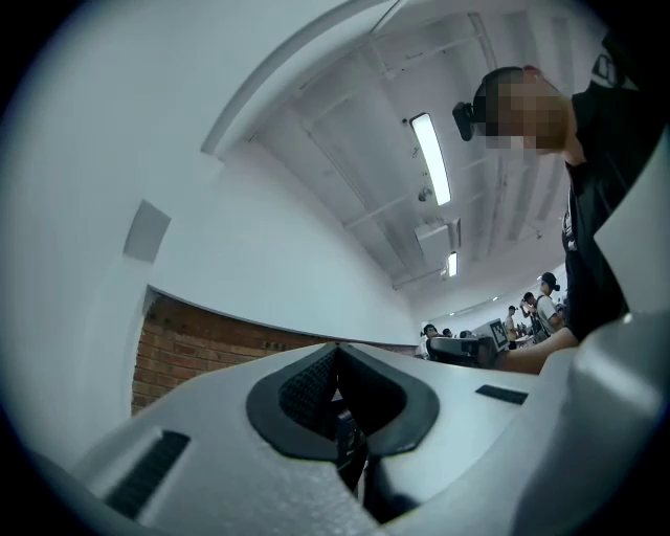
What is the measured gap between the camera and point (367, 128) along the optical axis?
4.845ft

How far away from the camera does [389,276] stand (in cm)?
394.3

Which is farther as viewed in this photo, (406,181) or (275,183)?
(406,181)

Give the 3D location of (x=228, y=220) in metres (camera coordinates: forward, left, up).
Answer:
(0.890, 0.701, 0.291)

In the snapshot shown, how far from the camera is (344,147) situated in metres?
1.657

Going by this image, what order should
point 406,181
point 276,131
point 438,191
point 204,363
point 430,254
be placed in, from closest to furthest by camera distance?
point 204,363
point 276,131
point 438,191
point 406,181
point 430,254

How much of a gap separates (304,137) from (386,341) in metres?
3.085

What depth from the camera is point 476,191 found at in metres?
2.182

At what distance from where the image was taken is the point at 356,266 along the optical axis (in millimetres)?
2416

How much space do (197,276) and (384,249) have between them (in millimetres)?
2930

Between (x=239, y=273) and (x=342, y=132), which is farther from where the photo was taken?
(x=342, y=132)

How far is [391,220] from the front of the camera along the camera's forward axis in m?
2.662

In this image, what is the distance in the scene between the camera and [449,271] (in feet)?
11.318

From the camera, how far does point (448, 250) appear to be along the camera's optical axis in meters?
2.568

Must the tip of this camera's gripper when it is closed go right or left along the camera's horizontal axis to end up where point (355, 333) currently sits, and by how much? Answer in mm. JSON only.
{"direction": "right", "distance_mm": 207}

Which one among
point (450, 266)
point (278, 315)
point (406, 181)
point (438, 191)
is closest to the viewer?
point (278, 315)

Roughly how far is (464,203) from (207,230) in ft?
12.131

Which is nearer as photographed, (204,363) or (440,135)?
(204,363)

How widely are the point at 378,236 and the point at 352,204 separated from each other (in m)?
0.810

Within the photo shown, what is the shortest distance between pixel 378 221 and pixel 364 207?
15.80 inches

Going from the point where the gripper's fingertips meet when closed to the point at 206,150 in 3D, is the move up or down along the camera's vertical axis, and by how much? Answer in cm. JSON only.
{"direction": "up", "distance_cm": 70.8}

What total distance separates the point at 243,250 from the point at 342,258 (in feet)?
4.469

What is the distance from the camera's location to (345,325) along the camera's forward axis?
165.7 centimetres

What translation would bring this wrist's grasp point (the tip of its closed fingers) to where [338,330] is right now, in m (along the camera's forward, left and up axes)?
(1.415, -0.009, -0.605)

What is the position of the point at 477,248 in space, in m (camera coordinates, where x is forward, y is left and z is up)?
(3.577, -3.963, 0.464)

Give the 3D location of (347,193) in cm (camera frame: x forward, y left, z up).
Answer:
(204.6, -13.8, 98.4)

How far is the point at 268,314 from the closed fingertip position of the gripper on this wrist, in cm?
99.5
